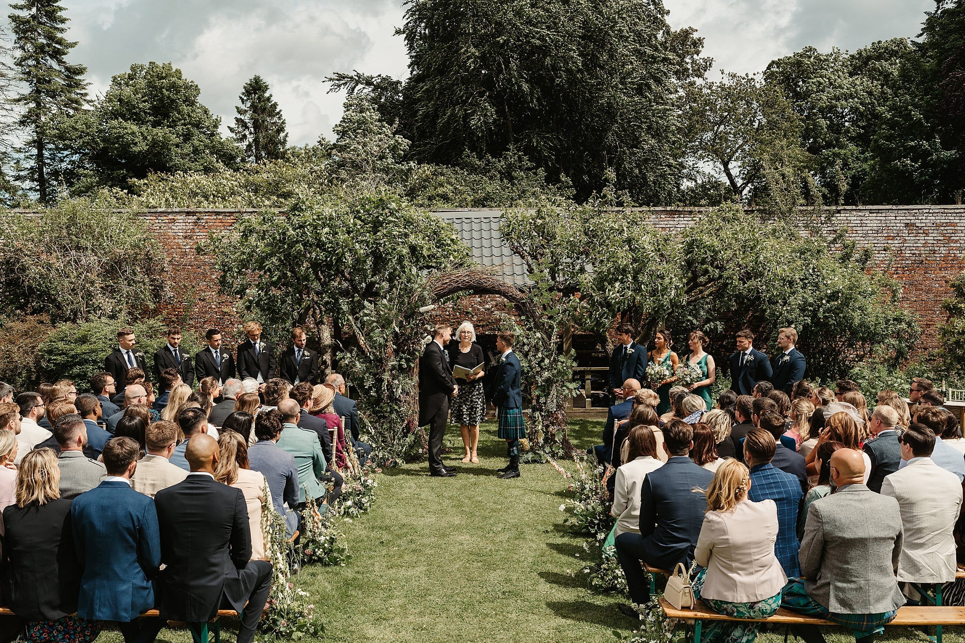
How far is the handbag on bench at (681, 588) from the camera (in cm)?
425.4
